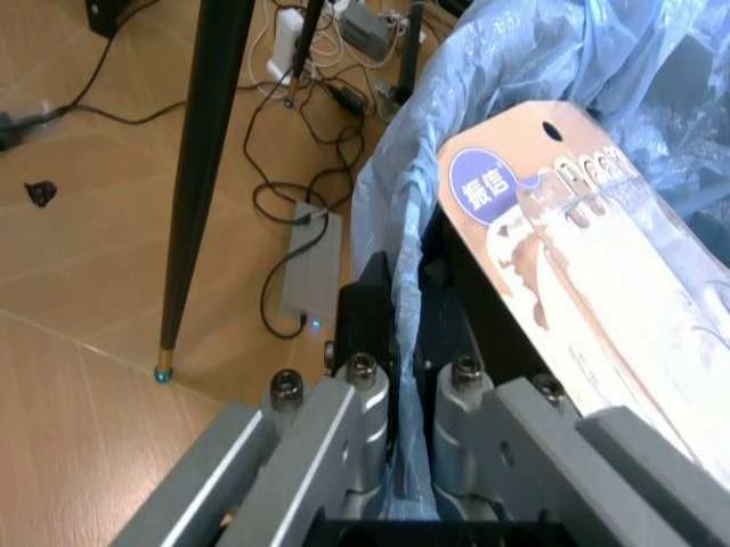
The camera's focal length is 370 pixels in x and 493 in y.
Prompt: What's the as-the-crow-flies distance from the pouch seen at (569, 284) to the point at (434, 92)?
[A] 97 mm [B] 60 mm [C] 37 mm [D] 23 mm
Response: [B]

Prompt: How far is the point at (63, 364) from me, looking through this camera?
[A] 664 mm [B] 324 mm
Response: [A]

Prompt: Depth of the point at (275, 74) from the viewer?
[A] 418 mm [B] 594 mm [C] 1200 mm [D] 844 mm
Response: [C]

Prompt: Of the point at (100, 248) and the point at (602, 270), which one is farther from the camera?
[A] the point at (100, 248) [B] the point at (602, 270)
Response: [A]

